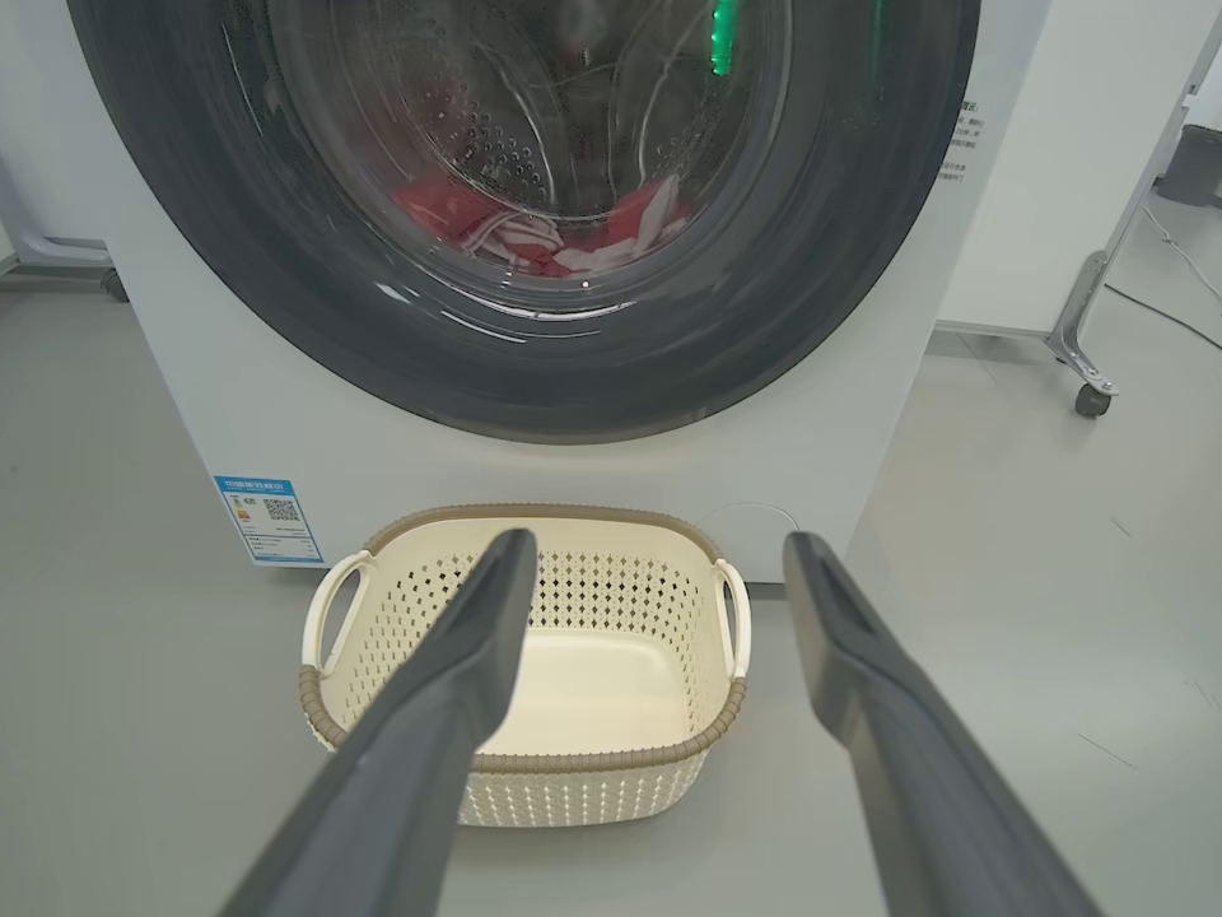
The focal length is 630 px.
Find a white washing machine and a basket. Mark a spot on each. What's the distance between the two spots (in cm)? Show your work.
White washing machine: at (537, 240), depth: about 46.4 cm
Basket: at (628, 696), depth: about 53.4 cm
Offset in the image plane: about 36.8 cm
Depth offset = 53.4 - 46.4 = 7.0 cm
Straight-line distance = sqrt(offset in the image plane^2 + depth offset^2) = sqrt(36.8^2 + 7.0^2) = 37.5 cm
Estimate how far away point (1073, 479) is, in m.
0.880
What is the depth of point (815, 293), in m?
0.392
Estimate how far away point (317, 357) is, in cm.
41.3
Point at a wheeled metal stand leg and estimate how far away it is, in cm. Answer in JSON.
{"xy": [1097, 390], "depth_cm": 100.1}
